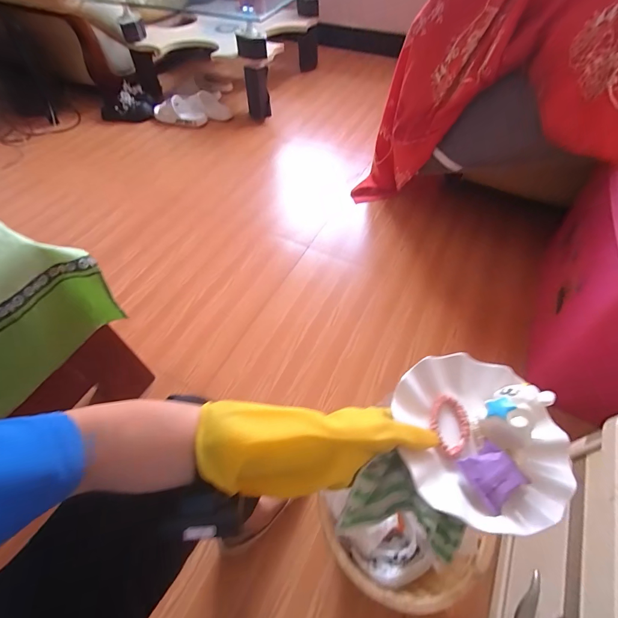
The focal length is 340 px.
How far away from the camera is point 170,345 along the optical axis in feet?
3.188

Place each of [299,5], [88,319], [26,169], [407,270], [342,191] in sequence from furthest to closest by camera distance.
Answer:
1. [299,5]
2. [26,169]
3. [342,191]
4. [407,270]
5. [88,319]

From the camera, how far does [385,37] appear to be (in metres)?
2.111

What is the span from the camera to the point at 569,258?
0.949 m

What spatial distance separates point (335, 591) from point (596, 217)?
1081 mm

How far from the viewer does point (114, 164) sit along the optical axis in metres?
1.618

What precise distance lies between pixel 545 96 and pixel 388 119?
564 mm

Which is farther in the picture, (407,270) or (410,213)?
(410,213)

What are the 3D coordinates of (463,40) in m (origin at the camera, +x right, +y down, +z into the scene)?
(0.395, -0.685, 0.861)

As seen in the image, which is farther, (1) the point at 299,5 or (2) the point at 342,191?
(1) the point at 299,5

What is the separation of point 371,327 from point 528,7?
0.831 meters

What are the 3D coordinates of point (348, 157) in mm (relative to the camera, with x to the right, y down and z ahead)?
(175, -674, 1499)

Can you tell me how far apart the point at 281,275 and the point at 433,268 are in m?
0.504

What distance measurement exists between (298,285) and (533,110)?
744 mm

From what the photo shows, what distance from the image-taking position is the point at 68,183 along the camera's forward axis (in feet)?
5.130

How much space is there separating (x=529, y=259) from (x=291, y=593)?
1092mm

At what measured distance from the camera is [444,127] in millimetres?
954

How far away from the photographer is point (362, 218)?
1.273 m

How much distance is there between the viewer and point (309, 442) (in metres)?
0.310

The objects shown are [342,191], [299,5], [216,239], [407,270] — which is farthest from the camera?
[299,5]

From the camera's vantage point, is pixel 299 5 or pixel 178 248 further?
pixel 299 5

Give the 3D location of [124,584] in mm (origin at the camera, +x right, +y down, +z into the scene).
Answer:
(-203, 304, 373)

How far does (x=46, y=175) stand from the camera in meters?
1.590
